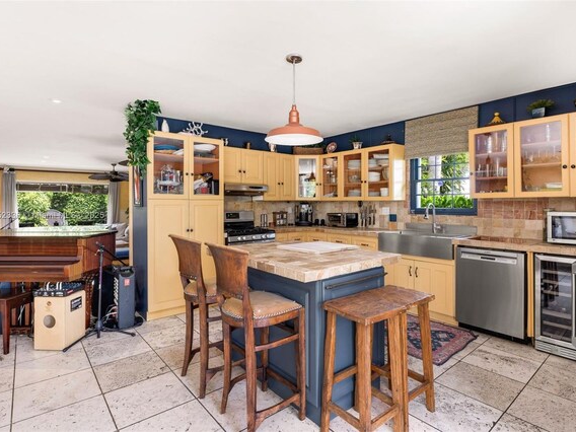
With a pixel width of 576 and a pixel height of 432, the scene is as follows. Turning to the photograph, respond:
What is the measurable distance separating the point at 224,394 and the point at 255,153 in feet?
11.4

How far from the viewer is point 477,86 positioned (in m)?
3.26

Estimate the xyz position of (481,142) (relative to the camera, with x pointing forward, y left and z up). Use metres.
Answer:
(3.61, -2.14, 0.81)

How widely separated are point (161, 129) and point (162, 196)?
3.01 feet

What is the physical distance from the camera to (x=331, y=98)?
3708mm

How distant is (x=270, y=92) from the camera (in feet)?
11.4

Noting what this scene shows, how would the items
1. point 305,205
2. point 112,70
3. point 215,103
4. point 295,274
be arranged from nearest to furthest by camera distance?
point 295,274
point 112,70
point 215,103
point 305,205

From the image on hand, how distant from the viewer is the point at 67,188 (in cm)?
1034

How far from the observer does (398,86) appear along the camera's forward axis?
331 cm

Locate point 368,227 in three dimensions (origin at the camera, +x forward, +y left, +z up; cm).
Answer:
(497, -122, -18)

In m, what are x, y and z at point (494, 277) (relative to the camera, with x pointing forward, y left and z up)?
(3.13, -1.99, -0.59)

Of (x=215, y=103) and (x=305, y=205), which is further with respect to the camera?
(x=305, y=205)

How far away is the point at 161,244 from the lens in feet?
12.9

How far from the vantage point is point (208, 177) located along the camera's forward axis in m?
4.37

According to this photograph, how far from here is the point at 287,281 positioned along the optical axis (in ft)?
7.04

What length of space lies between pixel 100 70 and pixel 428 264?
3.77 metres

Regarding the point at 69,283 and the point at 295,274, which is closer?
the point at 295,274

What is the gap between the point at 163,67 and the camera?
9.49 feet

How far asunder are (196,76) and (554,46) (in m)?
2.92

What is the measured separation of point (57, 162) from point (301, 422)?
369 inches

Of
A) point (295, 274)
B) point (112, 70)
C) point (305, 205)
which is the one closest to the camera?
point (295, 274)

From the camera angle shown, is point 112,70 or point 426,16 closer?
point 426,16

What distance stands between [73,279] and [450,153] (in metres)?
4.43
